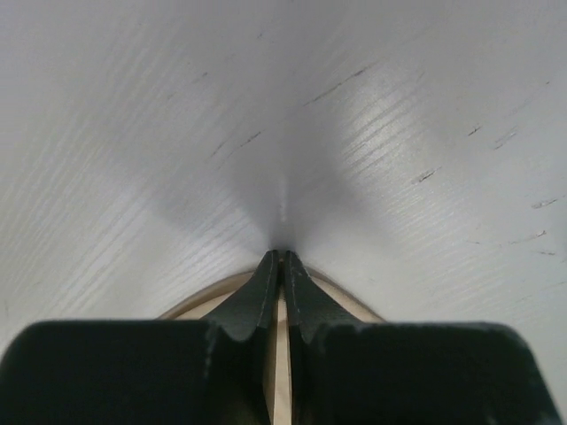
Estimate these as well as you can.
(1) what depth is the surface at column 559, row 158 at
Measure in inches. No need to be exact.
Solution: 5 in
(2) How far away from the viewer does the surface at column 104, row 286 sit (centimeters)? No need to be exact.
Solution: 17 cm
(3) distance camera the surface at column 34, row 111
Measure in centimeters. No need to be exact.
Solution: 12 cm
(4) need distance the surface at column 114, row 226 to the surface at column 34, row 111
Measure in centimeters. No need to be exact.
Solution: 5 cm
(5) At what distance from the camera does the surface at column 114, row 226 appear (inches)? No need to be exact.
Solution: 6 in
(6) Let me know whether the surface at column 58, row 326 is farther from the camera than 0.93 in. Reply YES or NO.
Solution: YES
